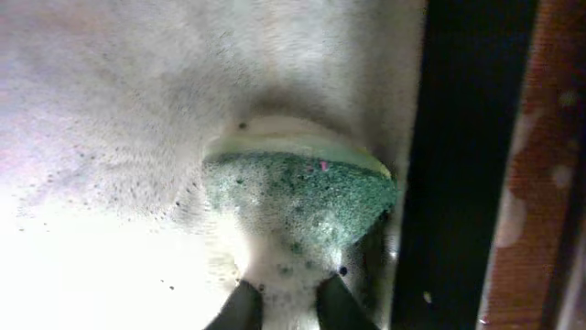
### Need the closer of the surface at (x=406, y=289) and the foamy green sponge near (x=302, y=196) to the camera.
Should be the foamy green sponge near (x=302, y=196).

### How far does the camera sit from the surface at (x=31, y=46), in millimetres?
Roughly 96 mm from the viewpoint.

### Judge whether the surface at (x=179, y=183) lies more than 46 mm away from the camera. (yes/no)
Yes

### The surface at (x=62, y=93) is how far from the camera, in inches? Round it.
I'd say 4 in.

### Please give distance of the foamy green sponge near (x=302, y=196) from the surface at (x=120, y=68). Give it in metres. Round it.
Roughly 0.07 m.

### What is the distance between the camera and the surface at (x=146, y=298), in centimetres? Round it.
11 cm from the camera.

